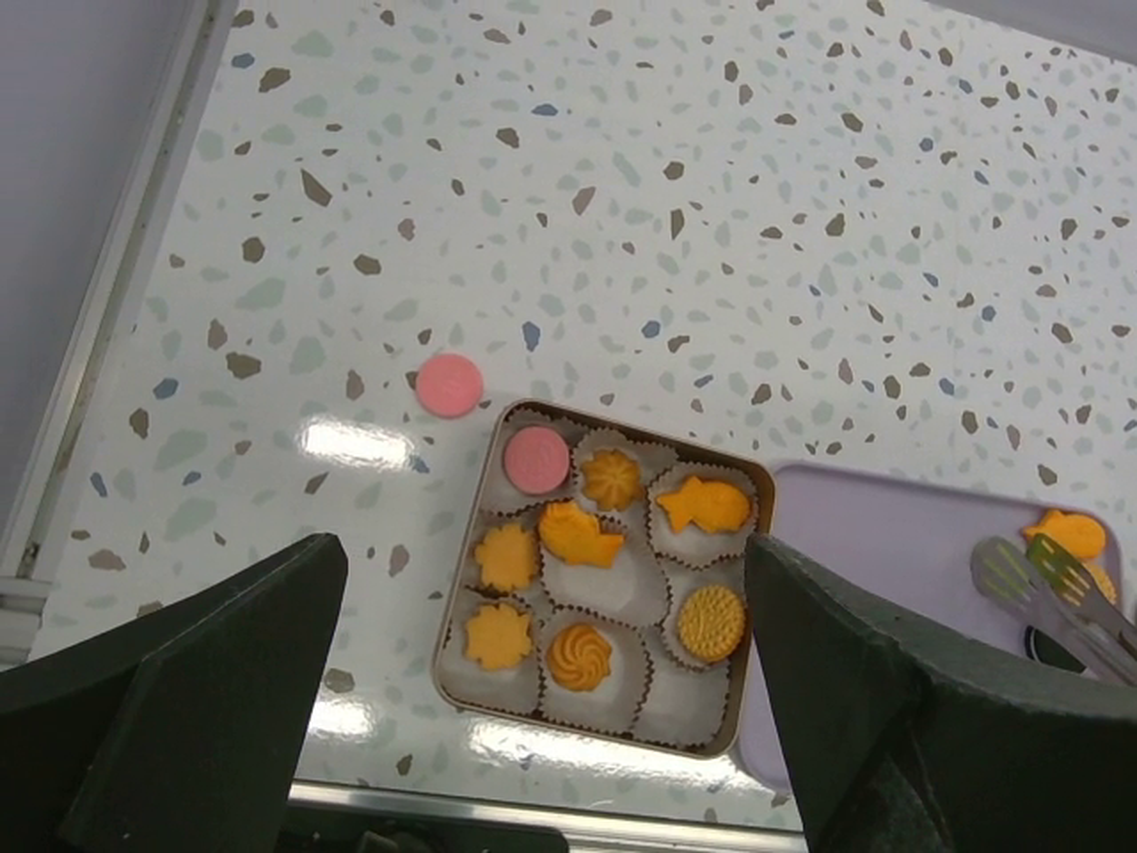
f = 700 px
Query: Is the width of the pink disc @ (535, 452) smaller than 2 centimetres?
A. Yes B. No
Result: B
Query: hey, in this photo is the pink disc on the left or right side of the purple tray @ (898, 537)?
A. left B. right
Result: A
